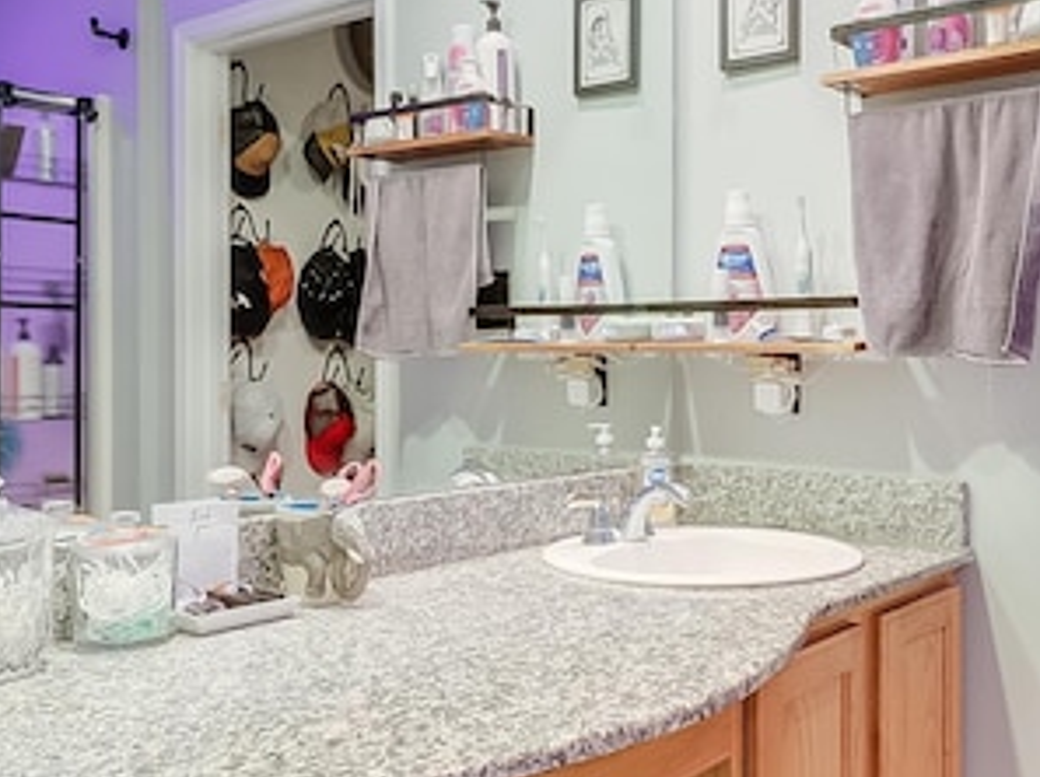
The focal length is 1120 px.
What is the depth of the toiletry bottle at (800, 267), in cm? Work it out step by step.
Opposite edges: (806, 198), (799, 338)
Real size ≈ 25.4 cm
Apparent size = sqrt((806 - 799)^2 + (338 - 198)^2) = 140 px
Distance from the camera = focal length * real size / apparent size = 1120 * 25.4 / 140 = 203.2 cm
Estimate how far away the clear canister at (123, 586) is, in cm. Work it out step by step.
Opposite edges: (123, 525), (123, 648)
Real size ≈ 13.9 cm
Apparent size = 648 - 525 = 123 px
Distance from the camera = focal length * real size / apparent size = 1120 * 13.9 / 123 = 126.6 cm
